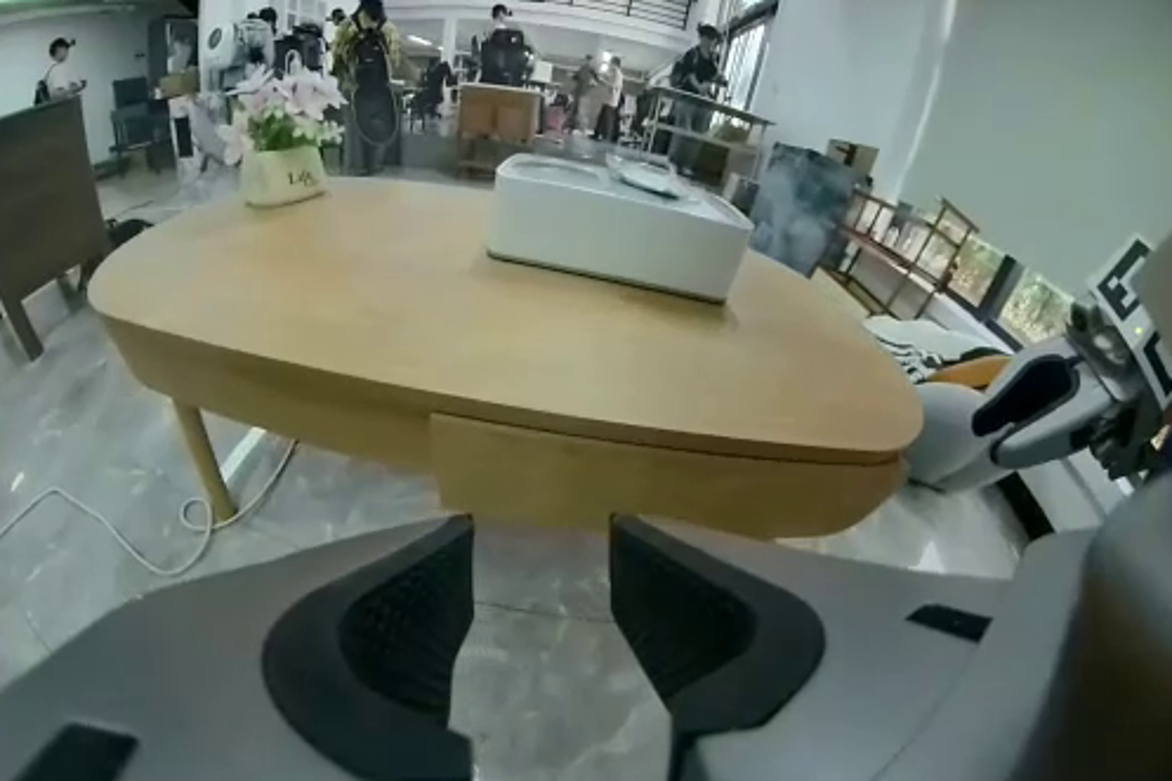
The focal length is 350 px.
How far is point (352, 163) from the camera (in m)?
2.71
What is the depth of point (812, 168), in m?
1.74
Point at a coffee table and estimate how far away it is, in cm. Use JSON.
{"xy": [468, 307], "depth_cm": 27.5}
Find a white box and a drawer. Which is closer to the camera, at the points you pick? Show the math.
White box: at (619, 220), depth ≈ 32.1 cm
Drawer: at (576, 468), depth ≈ 21.3 cm
Depths: 21.3 < 32.1
Closer: drawer
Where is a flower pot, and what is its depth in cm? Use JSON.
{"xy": [284, 168], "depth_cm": 41.3}
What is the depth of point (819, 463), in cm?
20.6
